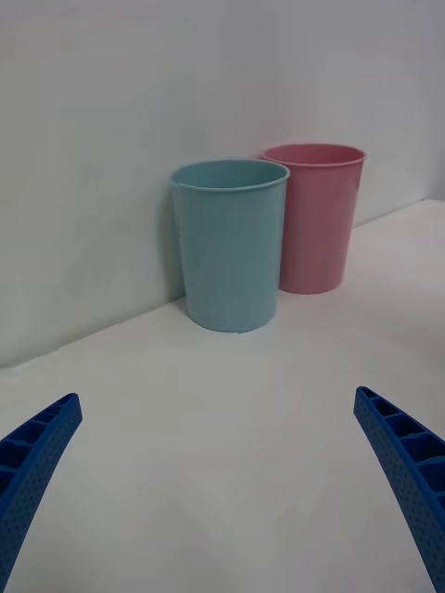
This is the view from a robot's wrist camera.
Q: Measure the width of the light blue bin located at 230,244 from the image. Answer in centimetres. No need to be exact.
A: approx. 15 centimetres
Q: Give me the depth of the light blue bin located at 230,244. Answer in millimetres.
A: approx. 483 millimetres
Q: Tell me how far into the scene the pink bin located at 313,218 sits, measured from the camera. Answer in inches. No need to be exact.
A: approx. 22 inches
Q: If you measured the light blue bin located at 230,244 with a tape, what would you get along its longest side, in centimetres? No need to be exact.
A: approx. 27 centimetres
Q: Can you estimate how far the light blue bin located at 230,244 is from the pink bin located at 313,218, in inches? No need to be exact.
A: approx. 7 inches
